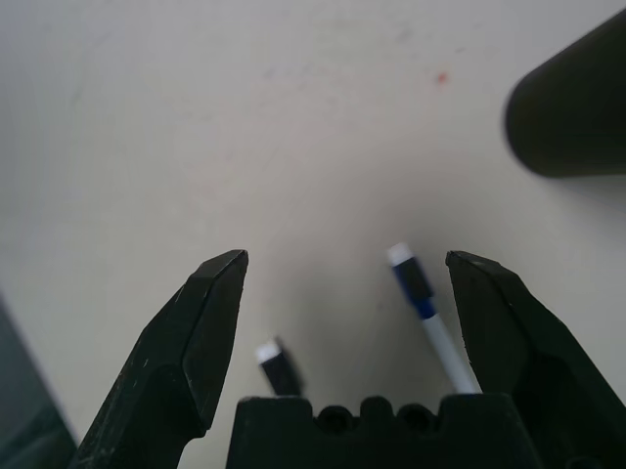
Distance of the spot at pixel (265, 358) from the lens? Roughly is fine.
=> 8 inches
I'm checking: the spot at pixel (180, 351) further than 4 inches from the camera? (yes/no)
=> no
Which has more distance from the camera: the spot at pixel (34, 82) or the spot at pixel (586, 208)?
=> the spot at pixel (586, 208)
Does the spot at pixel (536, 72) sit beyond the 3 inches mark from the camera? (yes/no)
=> yes
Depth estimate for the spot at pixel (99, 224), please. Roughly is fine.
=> 7 inches
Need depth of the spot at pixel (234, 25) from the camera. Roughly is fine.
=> 7 inches
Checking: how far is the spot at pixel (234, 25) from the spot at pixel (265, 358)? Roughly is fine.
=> 6 inches
